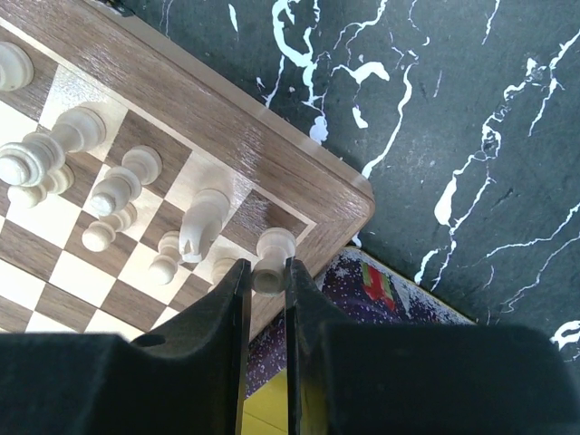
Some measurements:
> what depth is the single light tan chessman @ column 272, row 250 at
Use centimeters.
About 16.0 cm
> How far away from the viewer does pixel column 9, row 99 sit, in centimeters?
About 16.3 cm
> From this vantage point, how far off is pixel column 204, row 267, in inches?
About 7.9 in
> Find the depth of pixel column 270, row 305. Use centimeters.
About 21.0 cm
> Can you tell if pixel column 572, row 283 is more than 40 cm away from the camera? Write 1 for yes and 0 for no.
0
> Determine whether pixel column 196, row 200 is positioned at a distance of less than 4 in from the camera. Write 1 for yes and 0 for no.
0
